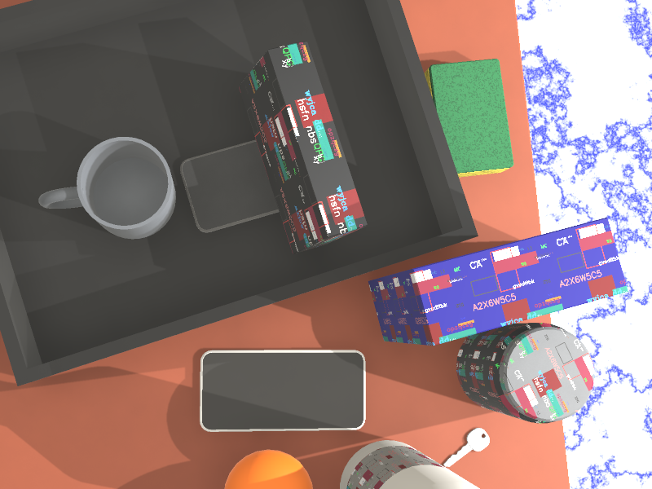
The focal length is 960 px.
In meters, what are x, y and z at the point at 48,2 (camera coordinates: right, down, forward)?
(-0.230, -0.201, 0.793)

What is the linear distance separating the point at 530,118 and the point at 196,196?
116.2cm

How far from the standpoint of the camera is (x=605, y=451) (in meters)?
1.84

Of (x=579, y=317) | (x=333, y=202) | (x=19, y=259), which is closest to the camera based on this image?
(x=333, y=202)

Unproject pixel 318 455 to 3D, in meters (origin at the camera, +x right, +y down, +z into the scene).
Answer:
(-0.007, 0.190, 0.862)

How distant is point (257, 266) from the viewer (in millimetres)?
867

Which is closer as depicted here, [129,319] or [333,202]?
[333,202]

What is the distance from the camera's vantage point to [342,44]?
2.931 ft

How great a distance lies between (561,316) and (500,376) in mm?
1144

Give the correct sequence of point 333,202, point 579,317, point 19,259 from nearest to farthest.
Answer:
point 333,202, point 19,259, point 579,317

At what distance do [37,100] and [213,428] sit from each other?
33.2 centimetres

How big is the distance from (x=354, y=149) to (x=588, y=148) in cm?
111.9

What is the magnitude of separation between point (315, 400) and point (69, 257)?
0.25 metres

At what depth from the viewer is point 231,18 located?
88.3 cm

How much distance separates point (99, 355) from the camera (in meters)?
0.77

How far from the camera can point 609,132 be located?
189.4 centimetres

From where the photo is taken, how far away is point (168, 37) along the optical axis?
875mm

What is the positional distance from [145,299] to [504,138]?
1.167 ft

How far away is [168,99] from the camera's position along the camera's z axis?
870 millimetres

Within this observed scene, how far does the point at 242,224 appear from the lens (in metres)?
0.87

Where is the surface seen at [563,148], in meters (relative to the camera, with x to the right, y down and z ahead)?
(0.467, -0.188, 1.880)

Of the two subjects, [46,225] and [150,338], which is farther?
[46,225]

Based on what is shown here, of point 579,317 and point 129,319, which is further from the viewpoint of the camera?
point 579,317
